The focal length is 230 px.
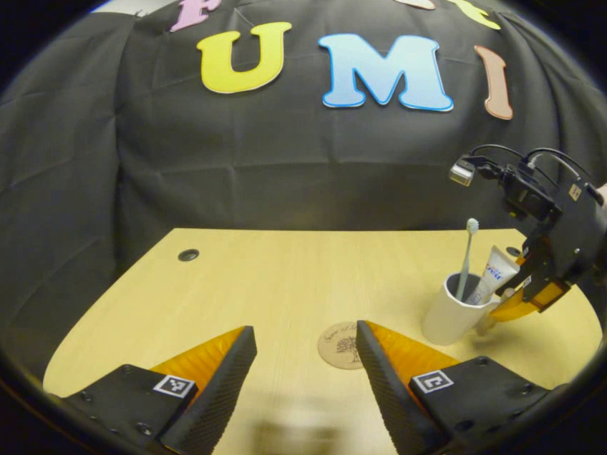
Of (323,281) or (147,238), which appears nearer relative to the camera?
(323,281)

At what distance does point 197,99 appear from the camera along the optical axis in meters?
0.605

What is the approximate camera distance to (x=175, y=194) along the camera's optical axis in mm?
727

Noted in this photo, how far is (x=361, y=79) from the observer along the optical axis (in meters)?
0.532

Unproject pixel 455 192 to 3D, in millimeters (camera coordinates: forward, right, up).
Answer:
(597, 484, 124)

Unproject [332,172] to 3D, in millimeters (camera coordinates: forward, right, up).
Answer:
(648, 86, 186)

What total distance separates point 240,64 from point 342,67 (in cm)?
34.3

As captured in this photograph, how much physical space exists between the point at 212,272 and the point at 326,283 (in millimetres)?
249

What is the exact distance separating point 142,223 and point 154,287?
54.4cm

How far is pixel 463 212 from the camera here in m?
0.615

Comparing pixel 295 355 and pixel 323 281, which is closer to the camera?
pixel 295 355

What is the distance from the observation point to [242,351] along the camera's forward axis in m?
0.112

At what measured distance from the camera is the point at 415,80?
0.479 m

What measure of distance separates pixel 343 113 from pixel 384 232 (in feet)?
1.374

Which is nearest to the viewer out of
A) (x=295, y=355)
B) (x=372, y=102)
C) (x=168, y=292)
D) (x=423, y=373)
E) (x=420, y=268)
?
(x=423, y=373)

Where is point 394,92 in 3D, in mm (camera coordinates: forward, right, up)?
(522, 270, 452)

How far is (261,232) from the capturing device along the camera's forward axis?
2.129ft

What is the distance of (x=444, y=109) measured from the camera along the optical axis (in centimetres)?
49.6

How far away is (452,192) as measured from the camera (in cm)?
60.0

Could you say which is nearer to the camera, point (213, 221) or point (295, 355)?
point (295, 355)

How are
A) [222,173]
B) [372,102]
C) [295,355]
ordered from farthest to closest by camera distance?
[222,173], [372,102], [295,355]

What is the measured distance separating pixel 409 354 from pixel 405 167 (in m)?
0.632

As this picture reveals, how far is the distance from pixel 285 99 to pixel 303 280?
1.938 ft
